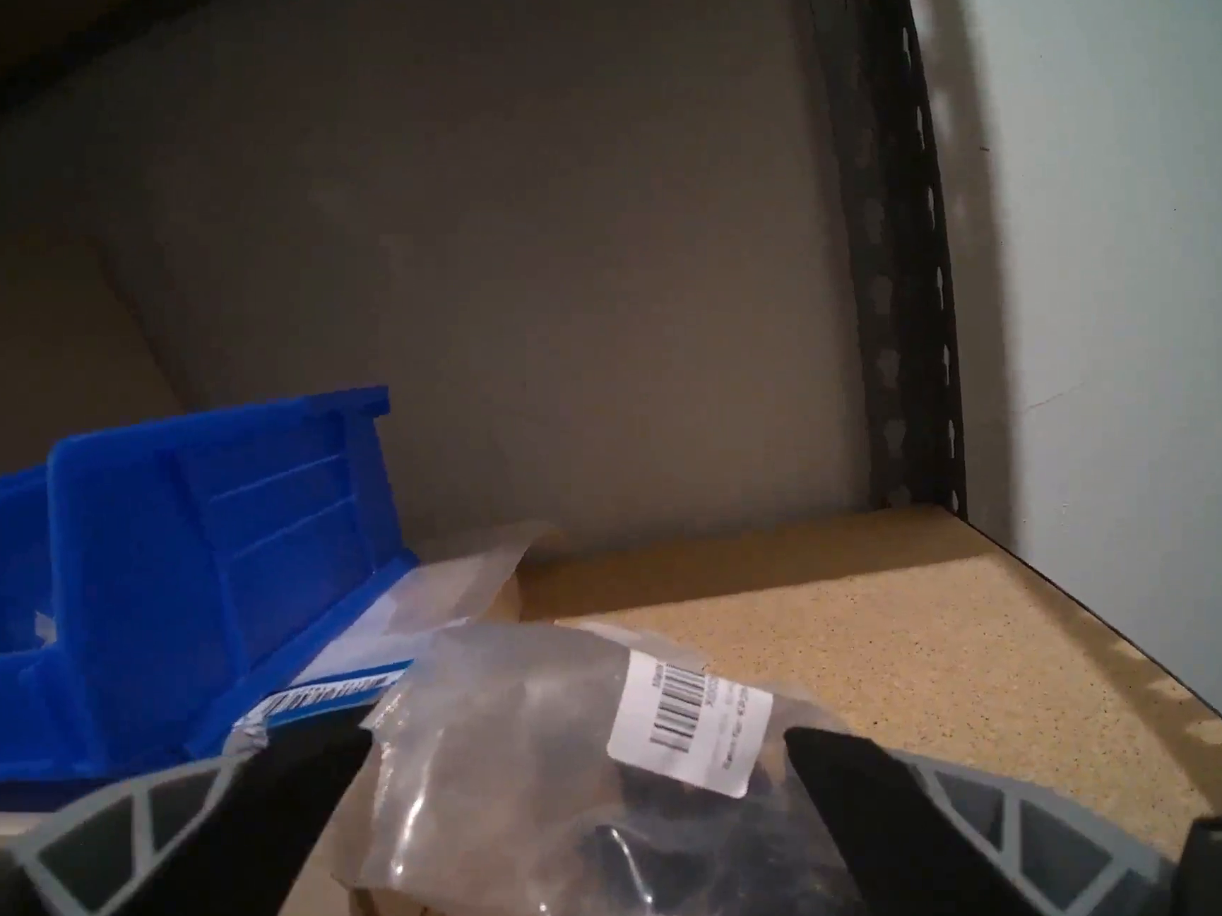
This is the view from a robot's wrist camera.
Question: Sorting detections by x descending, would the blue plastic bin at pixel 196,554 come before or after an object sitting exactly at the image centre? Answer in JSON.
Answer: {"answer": "after"}

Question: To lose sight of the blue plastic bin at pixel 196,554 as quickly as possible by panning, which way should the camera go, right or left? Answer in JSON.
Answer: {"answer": "right"}

